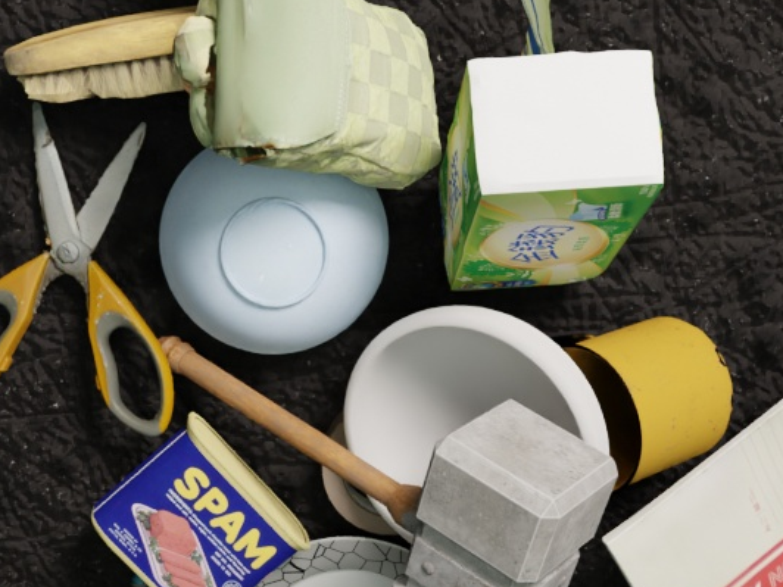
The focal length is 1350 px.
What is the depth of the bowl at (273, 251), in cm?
85.6
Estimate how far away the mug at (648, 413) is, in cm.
88.1
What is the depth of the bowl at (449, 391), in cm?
85.1
